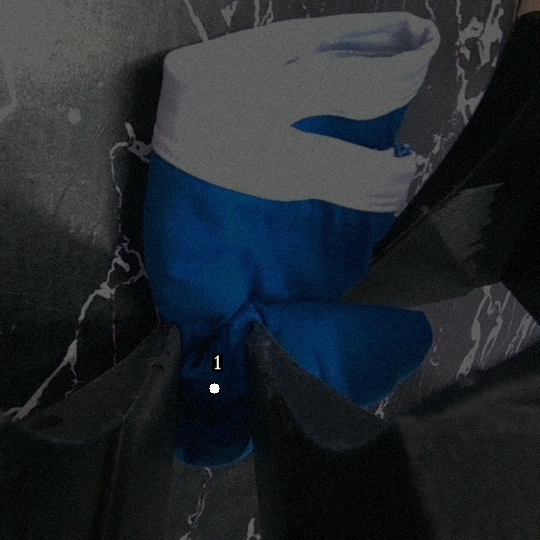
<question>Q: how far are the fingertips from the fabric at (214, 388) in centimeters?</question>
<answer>2.1 cm from the fingertips.</answer>
